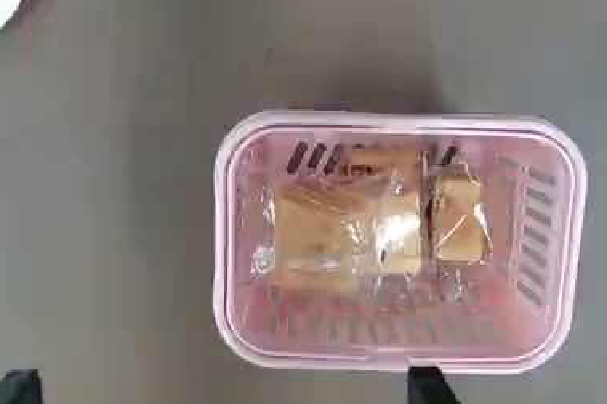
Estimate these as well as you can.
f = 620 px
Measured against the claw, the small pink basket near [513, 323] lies right.
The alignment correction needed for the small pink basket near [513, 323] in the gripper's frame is 20.7 cm right and 12.0 cm down.
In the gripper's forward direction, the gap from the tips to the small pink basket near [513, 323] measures 32.9 cm.
